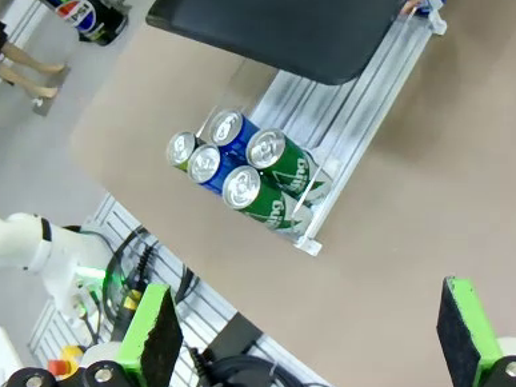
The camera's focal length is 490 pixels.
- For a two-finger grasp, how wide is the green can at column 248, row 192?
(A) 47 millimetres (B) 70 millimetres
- (A)
